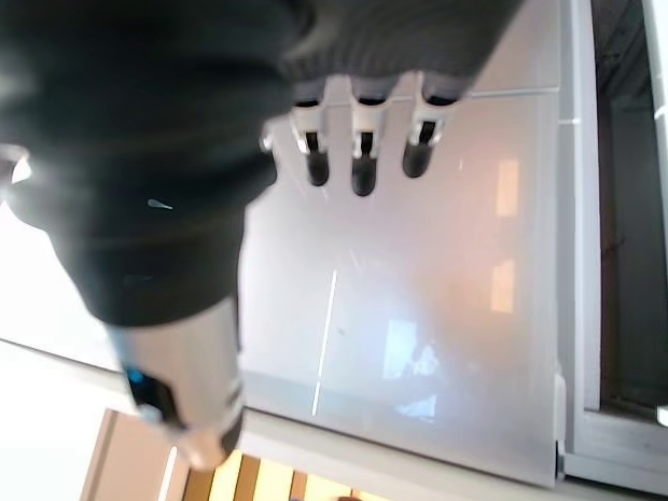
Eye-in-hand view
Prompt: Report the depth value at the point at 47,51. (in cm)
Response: 4.2 centimetres

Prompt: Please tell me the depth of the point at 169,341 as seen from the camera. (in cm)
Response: 6.9 centimetres

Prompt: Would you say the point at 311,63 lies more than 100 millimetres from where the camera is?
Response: no

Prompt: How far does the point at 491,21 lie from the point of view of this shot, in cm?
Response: 7.1 centimetres

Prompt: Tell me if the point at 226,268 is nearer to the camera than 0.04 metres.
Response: no

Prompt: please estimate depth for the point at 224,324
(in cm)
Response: 7.5 centimetres

